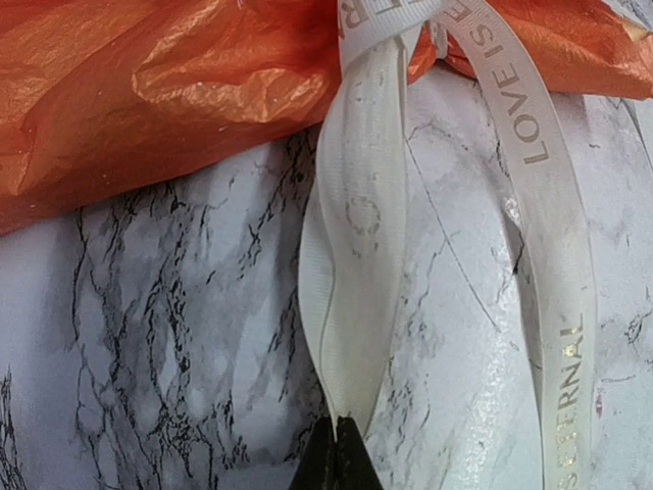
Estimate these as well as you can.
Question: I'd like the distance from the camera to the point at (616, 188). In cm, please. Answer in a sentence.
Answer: Measured from the camera, the point at (616, 188) is 11.7 cm away.

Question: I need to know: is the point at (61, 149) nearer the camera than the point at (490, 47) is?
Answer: Yes

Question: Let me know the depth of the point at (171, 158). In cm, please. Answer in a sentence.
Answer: In this image, the depth of the point at (171, 158) is roughly 9.0 cm.

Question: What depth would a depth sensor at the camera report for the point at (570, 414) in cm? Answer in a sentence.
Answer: Seen from the camera, the point at (570, 414) lies at a depth of 9.5 cm.

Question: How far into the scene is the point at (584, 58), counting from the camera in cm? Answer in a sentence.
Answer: The point at (584, 58) sits 8.8 cm from the camera.

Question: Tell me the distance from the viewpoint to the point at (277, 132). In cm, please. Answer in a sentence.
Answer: The photo places the point at (277, 132) at a depth of 9.9 cm.

